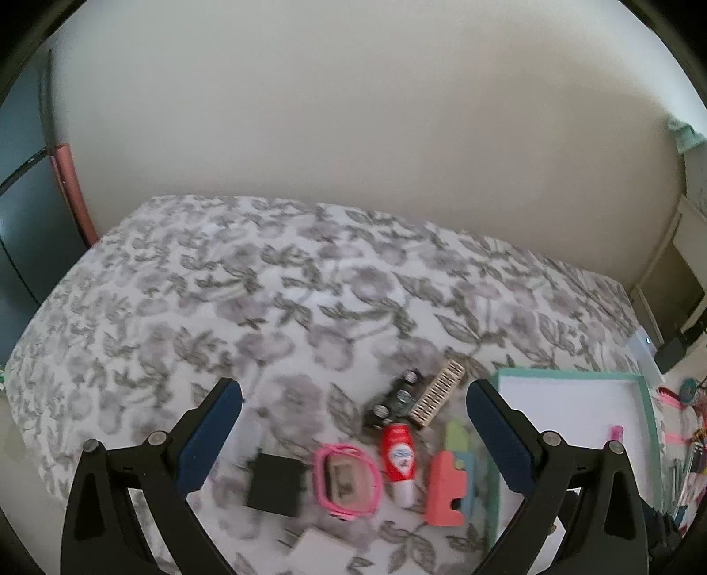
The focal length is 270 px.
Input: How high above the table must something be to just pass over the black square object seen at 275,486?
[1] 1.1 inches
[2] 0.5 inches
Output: [1]
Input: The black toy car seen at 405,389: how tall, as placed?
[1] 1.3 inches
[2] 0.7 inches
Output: [1]
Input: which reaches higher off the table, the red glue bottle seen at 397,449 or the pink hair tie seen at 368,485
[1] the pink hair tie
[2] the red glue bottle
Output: [1]
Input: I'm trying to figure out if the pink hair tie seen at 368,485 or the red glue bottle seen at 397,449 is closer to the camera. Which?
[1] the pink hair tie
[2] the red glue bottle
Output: [1]
